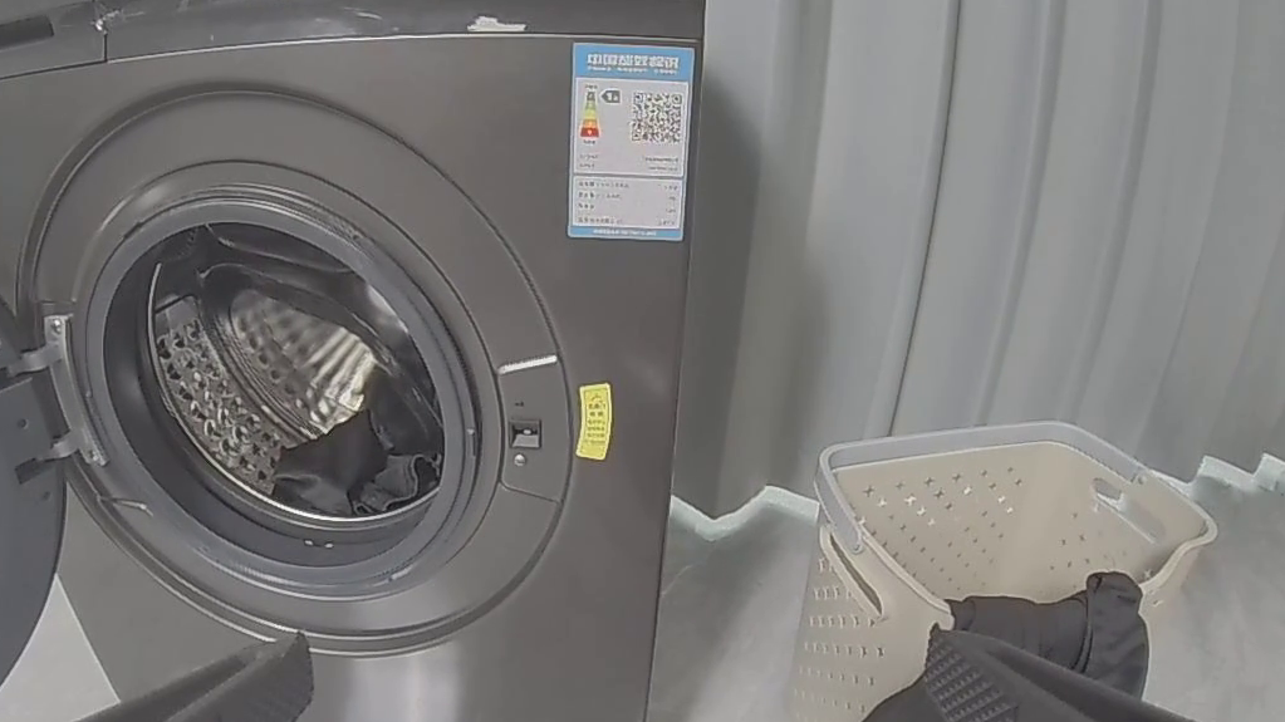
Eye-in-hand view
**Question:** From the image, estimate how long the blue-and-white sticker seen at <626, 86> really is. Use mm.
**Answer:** 110

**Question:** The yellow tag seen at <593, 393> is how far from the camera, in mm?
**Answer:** 417

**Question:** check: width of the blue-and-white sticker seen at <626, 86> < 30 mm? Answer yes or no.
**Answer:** no

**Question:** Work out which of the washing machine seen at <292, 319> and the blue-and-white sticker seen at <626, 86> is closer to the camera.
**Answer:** blue-and-white sticker

